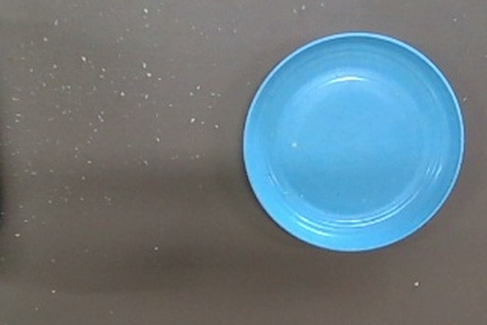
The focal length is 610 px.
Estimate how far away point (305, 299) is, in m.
0.59
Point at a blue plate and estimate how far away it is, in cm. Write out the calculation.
Position in the image: (351, 135)
Endpoints: (244, 142), (462, 142)
Size in pixels = 462 − 244 = 218 px
Real size ≈ 19.6 cm
Distance from the camera = focal length × real size / size in pixels = 610 × 19.6 / 218 = 54.8 cm
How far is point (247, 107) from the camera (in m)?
0.55
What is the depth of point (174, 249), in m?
0.58
